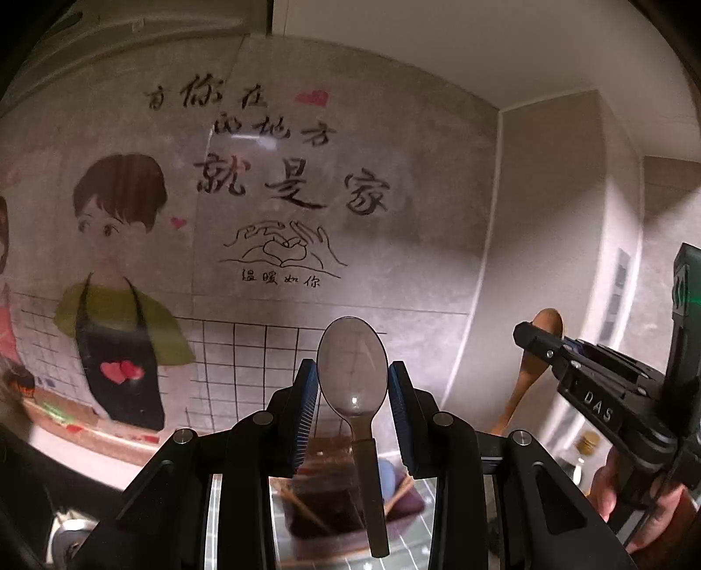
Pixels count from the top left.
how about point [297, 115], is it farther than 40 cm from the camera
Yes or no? No
